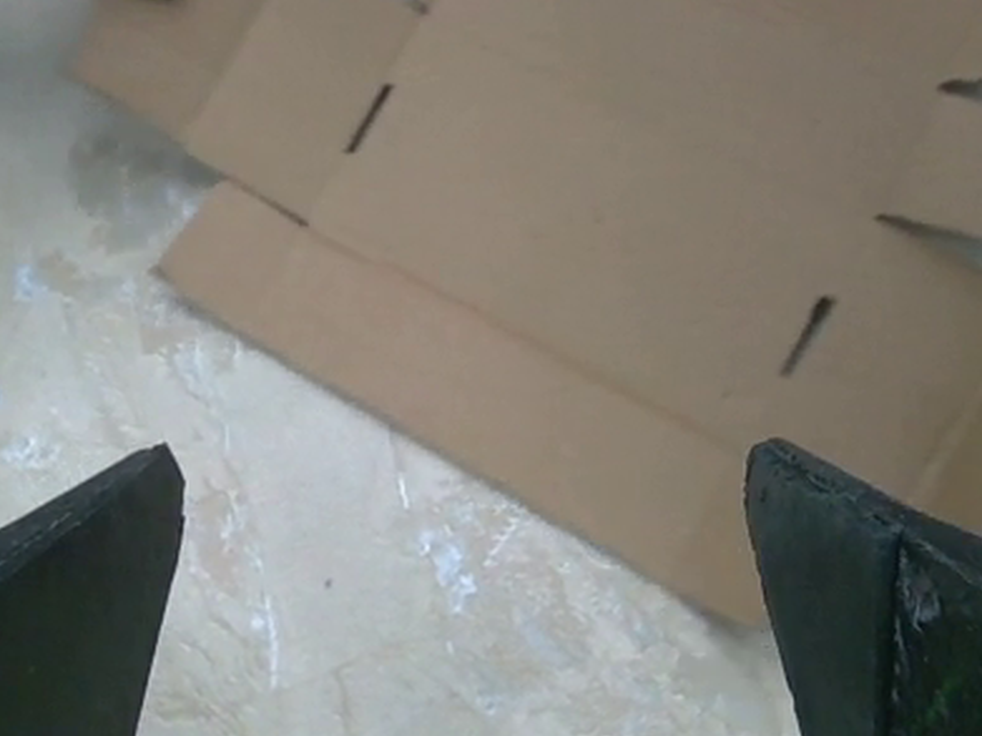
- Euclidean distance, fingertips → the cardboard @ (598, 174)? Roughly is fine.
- 22 centimetres
